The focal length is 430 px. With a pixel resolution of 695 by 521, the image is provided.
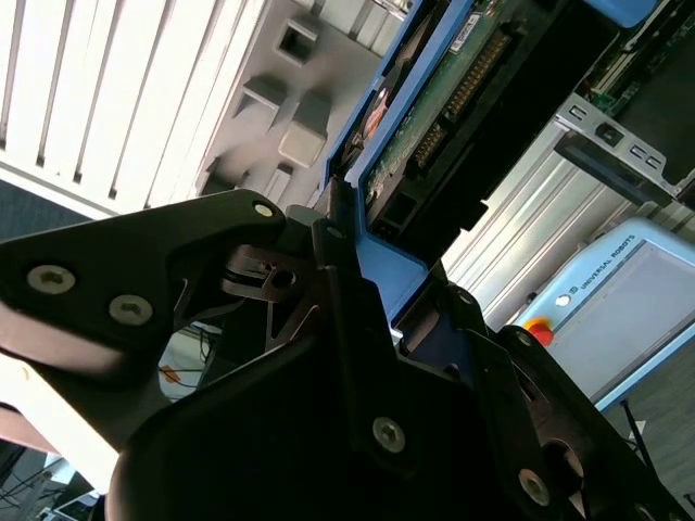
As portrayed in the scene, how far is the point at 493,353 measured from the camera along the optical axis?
10.1cm

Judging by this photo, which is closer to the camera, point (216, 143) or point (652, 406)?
point (216, 143)

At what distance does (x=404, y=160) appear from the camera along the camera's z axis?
12.9 cm

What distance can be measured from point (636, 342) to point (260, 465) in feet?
2.118

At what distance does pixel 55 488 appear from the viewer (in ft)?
6.349

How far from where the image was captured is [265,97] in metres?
0.392

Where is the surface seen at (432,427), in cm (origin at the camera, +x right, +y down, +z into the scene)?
(1.6, 3.1, 7.9)

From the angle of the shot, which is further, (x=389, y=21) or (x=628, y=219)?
(x=628, y=219)

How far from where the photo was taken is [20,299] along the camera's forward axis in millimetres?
64

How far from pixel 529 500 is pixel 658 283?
0.561 m

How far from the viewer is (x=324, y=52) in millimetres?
403

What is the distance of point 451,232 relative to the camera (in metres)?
0.131

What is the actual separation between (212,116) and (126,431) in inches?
16.80

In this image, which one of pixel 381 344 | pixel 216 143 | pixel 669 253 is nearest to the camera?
pixel 381 344

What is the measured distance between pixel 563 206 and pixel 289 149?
13.39 inches

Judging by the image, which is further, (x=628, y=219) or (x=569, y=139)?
(x=628, y=219)

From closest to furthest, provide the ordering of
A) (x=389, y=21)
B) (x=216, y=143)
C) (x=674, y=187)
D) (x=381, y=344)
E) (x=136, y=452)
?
(x=136, y=452), (x=381, y=344), (x=674, y=187), (x=389, y=21), (x=216, y=143)

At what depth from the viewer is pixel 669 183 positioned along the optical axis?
0.301 metres

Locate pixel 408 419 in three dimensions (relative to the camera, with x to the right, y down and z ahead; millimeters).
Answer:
(10, 27, 71)

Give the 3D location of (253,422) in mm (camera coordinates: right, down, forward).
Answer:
(-14, 25, 65)

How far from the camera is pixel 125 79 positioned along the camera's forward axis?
0.423 meters

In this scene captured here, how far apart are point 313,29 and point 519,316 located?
1.295 feet

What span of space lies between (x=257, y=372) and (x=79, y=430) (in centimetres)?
2.8
